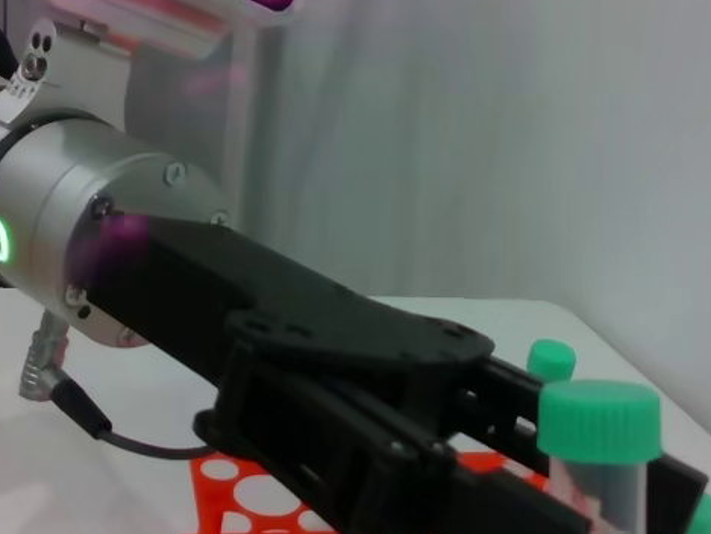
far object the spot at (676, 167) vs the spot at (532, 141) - the spot at (532, 141)
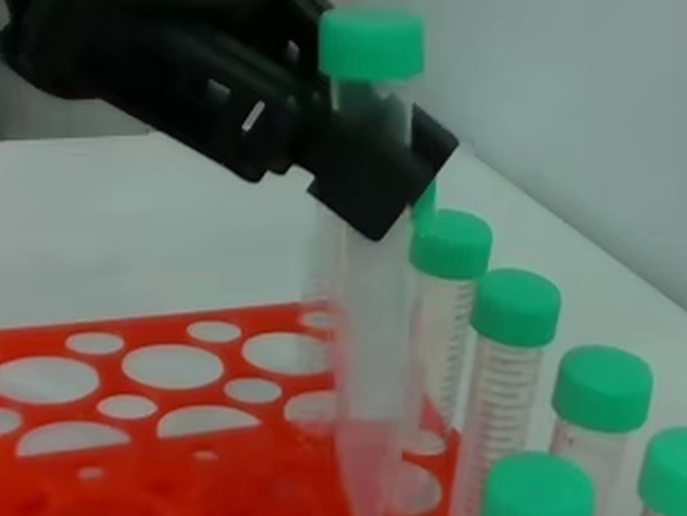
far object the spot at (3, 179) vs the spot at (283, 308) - the spot at (3, 179)
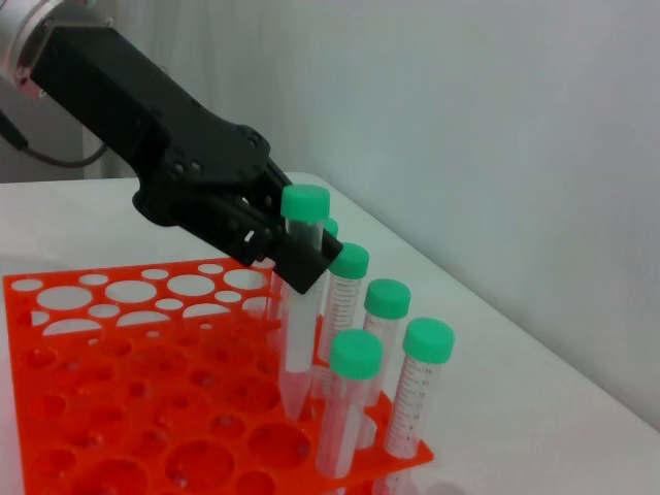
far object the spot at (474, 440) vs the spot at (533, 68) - the spot at (533, 68)
